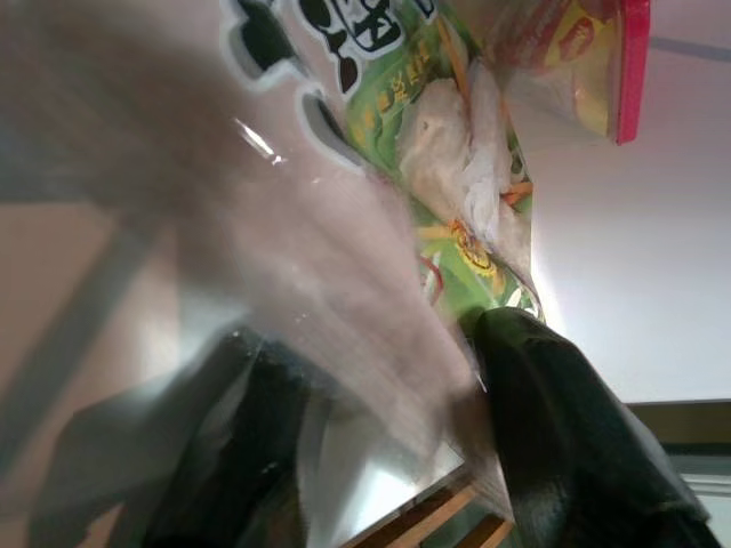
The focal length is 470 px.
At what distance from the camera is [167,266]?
7.8cm

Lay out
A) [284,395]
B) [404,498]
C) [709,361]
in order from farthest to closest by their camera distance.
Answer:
[709,361]
[404,498]
[284,395]

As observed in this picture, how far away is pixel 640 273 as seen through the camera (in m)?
0.24

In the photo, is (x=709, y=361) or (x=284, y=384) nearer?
(x=284, y=384)

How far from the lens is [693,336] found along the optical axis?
0.23 m

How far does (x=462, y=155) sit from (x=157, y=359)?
0.293 feet

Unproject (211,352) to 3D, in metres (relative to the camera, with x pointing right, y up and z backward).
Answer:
(-0.026, -0.013, -0.076)

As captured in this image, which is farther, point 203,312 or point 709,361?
point 709,361

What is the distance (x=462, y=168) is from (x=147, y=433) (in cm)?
9.5

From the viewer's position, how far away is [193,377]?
75 mm

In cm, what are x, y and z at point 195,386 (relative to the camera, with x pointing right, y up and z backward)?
(-2.8, -1.8, -7.5)

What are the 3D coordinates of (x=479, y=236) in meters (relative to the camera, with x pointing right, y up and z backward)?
(0.029, 0.010, -0.122)

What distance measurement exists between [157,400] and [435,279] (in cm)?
5.5

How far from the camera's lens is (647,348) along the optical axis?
239 millimetres

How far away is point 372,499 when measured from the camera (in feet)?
0.34

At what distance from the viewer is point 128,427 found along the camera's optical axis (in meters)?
0.07

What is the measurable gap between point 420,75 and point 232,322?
0.249ft

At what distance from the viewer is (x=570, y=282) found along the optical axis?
0.25 metres

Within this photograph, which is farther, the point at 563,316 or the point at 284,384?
the point at 563,316

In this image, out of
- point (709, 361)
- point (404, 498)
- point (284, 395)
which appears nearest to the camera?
point (284, 395)

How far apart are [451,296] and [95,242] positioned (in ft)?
0.22

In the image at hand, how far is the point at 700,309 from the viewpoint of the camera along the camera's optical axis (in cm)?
22.5
